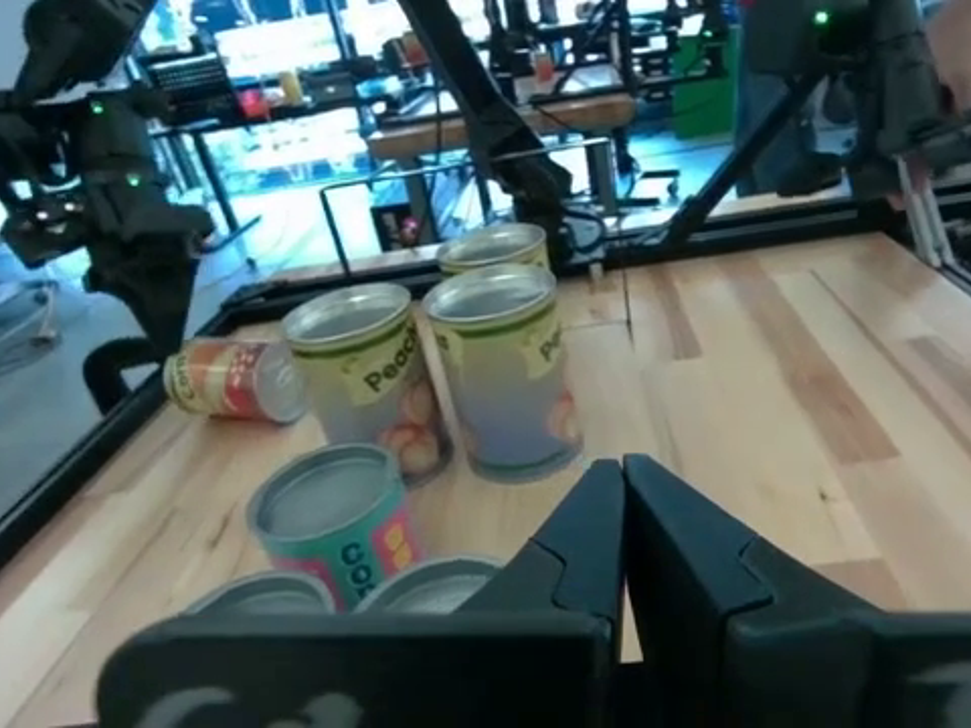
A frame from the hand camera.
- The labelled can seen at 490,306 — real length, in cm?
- 11.6 centimetres
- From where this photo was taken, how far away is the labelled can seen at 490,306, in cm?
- 32.7 centimetres
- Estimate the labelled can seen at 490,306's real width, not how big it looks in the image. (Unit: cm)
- 5.9 centimetres
